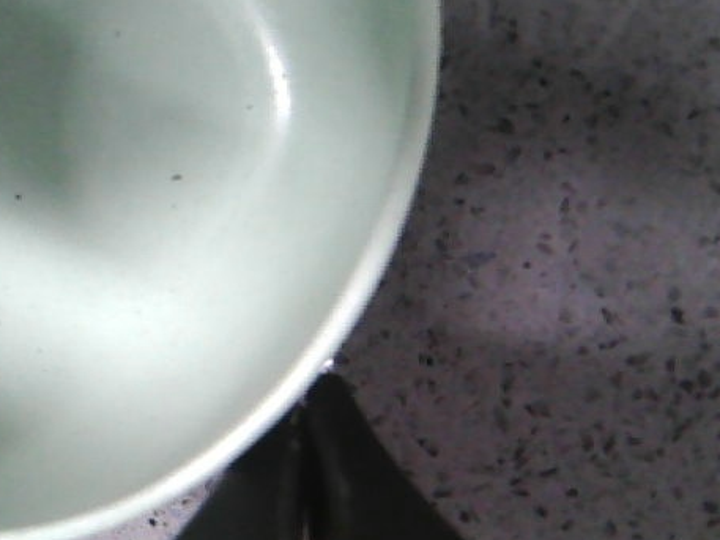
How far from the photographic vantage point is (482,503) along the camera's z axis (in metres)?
0.147

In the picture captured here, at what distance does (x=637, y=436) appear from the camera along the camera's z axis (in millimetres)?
143

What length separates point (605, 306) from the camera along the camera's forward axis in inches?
5.62

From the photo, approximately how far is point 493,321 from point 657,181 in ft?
0.123

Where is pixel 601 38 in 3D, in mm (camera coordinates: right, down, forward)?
(43, -42, 141)

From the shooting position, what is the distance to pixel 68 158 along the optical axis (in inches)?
5.88

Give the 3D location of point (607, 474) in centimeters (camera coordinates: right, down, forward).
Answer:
(4.3, 3.6, 14.4)

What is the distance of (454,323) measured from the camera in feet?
0.480

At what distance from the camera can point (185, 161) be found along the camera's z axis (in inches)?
5.80

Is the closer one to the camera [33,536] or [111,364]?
[33,536]

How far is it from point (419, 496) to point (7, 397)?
81mm

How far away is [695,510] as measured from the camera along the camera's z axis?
0.466ft

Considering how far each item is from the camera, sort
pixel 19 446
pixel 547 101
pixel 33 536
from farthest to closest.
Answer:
pixel 547 101 → pixel 19 446 → pixel 33 536

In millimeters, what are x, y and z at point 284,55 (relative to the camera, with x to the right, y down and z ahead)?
(-14, -40, 141)

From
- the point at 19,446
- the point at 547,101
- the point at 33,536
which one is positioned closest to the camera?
the point at 33,536

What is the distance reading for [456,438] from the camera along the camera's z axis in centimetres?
14.7

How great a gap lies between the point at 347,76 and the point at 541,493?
0.082 meters

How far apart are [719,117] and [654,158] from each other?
0.012 m

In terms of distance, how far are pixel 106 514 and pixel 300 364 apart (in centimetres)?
3.1

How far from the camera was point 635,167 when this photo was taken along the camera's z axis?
0.141 m

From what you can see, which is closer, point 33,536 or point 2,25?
point 33,536

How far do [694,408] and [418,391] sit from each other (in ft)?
0.154
